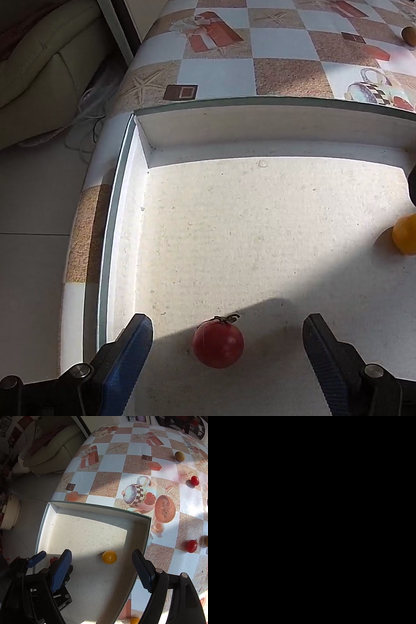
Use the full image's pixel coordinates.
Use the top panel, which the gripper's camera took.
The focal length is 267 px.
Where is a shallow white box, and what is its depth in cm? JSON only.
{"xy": [281, 126], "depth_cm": 14.9}
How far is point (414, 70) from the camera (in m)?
0.18
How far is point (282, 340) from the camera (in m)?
0.13
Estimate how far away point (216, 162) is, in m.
0.16
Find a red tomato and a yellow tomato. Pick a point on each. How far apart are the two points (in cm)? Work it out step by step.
Red tomato: at (218, 344), depth: about 11.0 cm
Yellow tomato: at (412, 234), depth: about 11.7 cm
Gap across the image: about 11.4 cm
Depth gap = 11.7 - 11.0 = 0.7 cm
Distance = sqrt(gap across the image^2 + depth gap^2) = sqrt(11.4^2 + 0.7^2) = 11.4 cm
